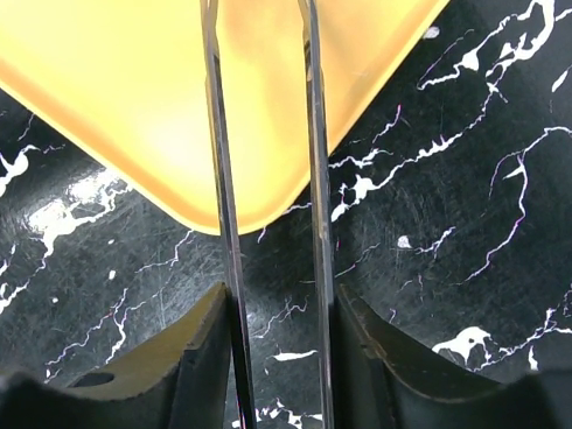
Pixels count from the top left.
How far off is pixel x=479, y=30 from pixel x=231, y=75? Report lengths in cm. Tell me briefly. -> Straight-line distance, pixel x=231, y=75 to pixel x=479, y=30: 10.6 cm.
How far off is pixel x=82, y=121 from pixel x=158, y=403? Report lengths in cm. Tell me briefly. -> Straight-line distance, pixel x=158, y=403 to pixel x=82, y=121: 16.5 cm.
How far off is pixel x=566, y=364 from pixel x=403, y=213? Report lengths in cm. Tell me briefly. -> Straight-line distance, pixel x=403, y=213 to pixel x=566, y=364: 10.6 cm.
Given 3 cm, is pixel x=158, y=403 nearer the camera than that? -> no
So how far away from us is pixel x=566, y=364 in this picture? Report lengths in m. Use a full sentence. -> The estimated depth of pixel x=566, y=364 from the camera is 0.208 m.
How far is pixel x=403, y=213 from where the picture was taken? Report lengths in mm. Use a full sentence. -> The z-distance from the camera to pixel x=403, y=213 is 203 mm.
